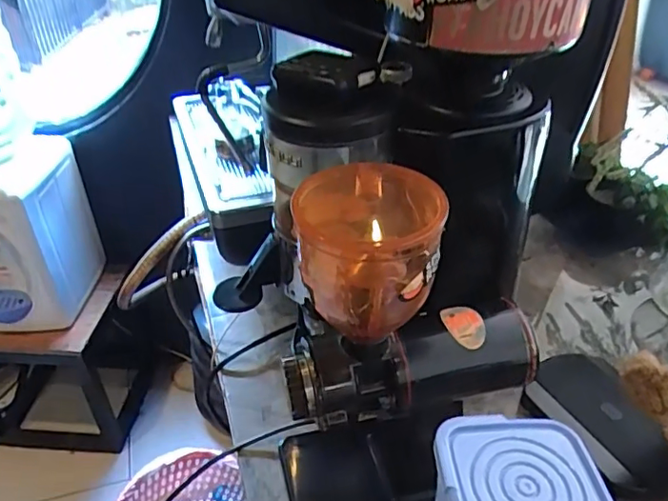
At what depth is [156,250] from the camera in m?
0.962

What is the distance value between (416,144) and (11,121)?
1183mm

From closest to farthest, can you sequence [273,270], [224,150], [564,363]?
[273,270] → [564,363] → [224,150]

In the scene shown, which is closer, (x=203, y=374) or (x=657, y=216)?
(x=657, y=216)

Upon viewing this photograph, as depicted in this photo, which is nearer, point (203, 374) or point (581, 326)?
point (581, 326)

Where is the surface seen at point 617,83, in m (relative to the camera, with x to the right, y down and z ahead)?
(0.497, -0.294, 1.004)

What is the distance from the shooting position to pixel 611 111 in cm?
105.4

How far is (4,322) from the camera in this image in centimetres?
136.0

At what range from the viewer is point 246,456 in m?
0.609

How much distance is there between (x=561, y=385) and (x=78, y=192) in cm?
122.0

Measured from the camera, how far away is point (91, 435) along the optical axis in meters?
1.650

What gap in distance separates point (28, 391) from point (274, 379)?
1.335m

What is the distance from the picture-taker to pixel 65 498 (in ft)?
5.144

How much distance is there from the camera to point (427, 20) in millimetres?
442

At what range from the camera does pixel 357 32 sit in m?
0.598

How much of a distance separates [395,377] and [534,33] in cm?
29.2

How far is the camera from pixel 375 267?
35.6 centimetres

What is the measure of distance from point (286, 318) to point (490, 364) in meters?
0.347

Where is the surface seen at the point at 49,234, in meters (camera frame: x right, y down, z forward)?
(-0.677, -0.037, 1.286)

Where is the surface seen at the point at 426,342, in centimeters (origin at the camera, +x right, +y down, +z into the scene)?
(7.9, 8.0, 48.6)

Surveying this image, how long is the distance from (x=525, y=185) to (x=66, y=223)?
3.801ft

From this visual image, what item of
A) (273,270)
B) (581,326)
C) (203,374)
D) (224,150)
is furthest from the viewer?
(203,374)

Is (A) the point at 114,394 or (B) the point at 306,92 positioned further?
(A) the point at 114,394
